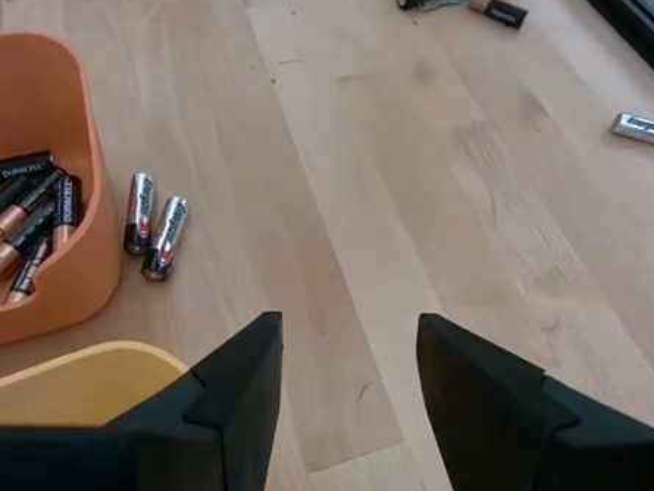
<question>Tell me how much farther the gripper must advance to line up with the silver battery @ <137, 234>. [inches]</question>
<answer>6.0 inches</answer>
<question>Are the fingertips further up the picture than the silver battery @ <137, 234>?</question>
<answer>no</answer>
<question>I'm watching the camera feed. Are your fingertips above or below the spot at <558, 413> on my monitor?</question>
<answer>above</answer>
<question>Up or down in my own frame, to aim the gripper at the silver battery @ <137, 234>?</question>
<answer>down</answer>
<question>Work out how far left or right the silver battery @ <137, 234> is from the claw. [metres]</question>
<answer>left by 0.106 metres</answer>
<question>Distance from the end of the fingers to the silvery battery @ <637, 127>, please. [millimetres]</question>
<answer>327 millimetres</answer>
